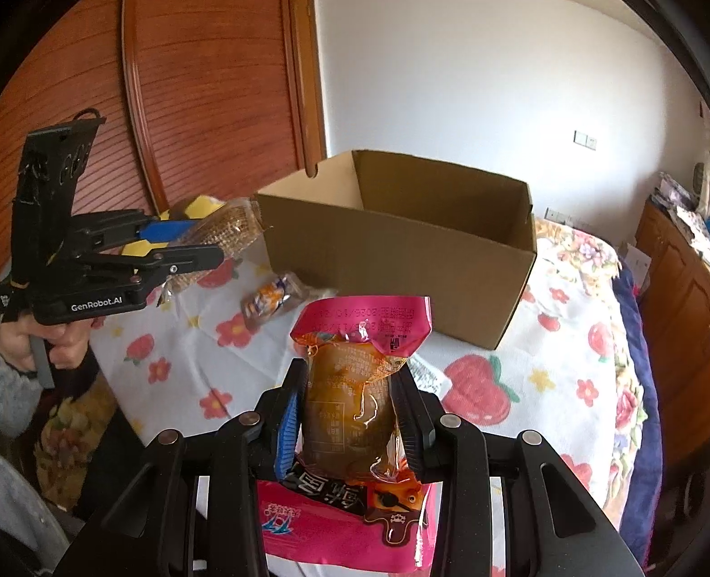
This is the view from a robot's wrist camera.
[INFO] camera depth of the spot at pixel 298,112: 1024 mm
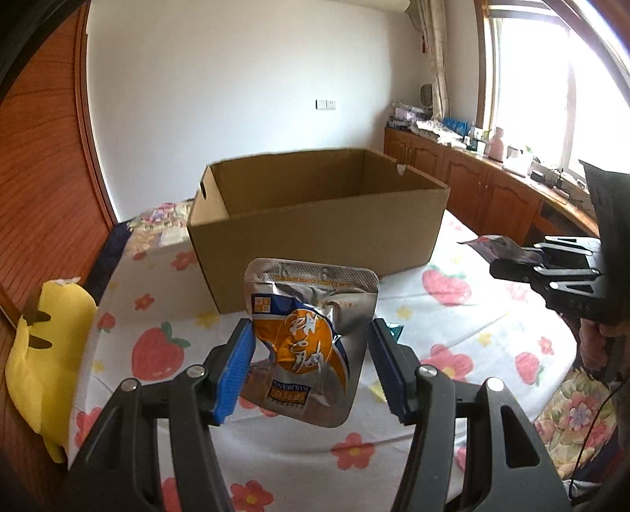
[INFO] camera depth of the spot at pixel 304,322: 104 mm
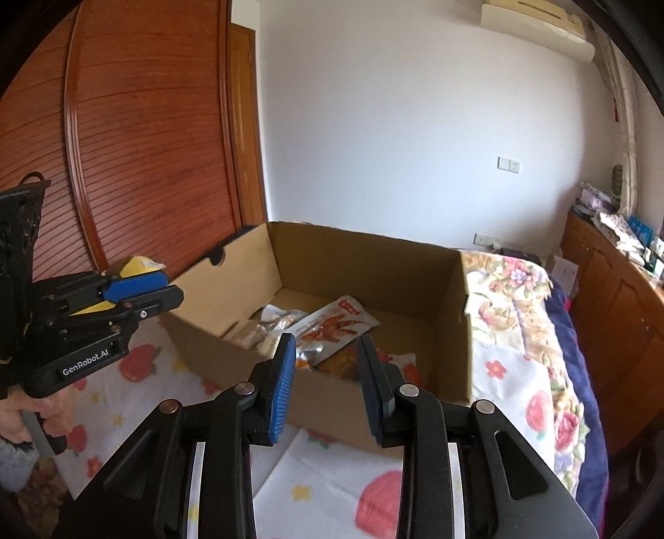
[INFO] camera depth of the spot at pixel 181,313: 262 mm
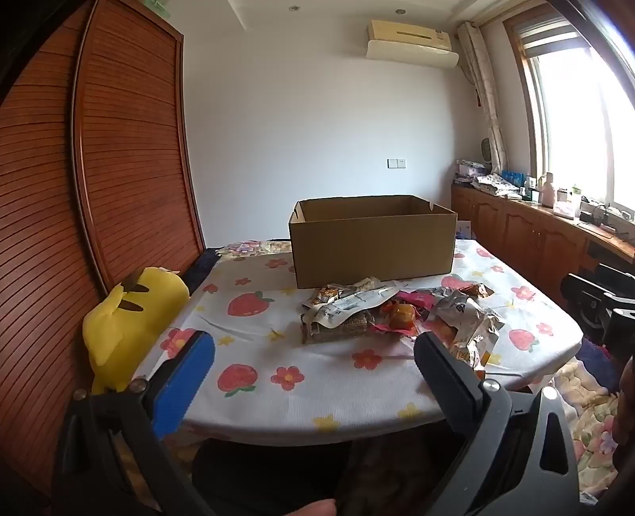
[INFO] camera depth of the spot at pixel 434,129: 1815 mm
